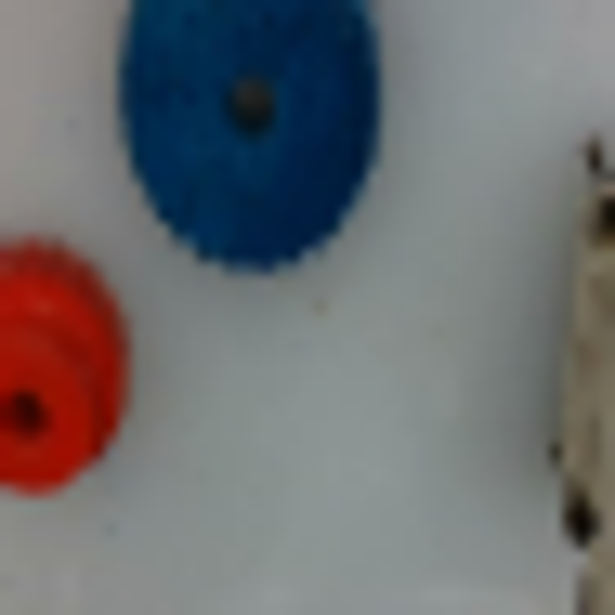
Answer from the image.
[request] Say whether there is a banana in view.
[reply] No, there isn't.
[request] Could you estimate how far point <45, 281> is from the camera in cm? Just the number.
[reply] 29.0
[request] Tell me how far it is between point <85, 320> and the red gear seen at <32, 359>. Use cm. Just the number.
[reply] 1.9
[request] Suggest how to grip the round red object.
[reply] Close the gripper gently around its outer rim, keeping clear of the hole.
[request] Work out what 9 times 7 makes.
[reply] Nine times seven makes 63.
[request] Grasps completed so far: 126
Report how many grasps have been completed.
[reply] So far, 126 grasps have been completed.
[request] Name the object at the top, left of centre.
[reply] A blue gear-like disc
